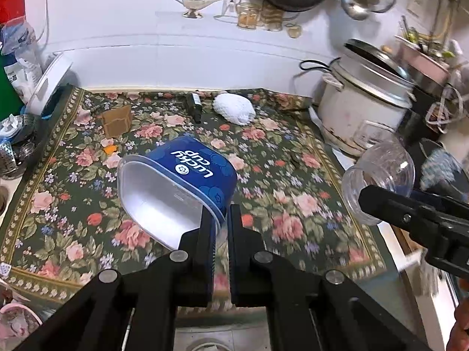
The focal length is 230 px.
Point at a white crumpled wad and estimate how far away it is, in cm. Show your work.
Position in the image: (234, 108)
Endpoints: (214, 98), (254, 118)
Size in the image = √((254 - 214)² + (118 - 98)²) = 45 px
Physical size ≈ 11.5 cm
Depth = focal length · physical size / size in the image = 230 · 11.5 / 45 = 58.8 cm
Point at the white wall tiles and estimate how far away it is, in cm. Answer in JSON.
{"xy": [132, 37], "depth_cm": 51.1}
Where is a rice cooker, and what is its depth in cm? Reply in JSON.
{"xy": [360, 108], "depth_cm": 47.1}
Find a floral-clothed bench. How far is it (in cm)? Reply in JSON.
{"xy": [72, 212], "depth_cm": 33.0}
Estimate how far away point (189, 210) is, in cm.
14.7
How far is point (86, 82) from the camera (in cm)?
56.9
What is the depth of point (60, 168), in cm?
39.6
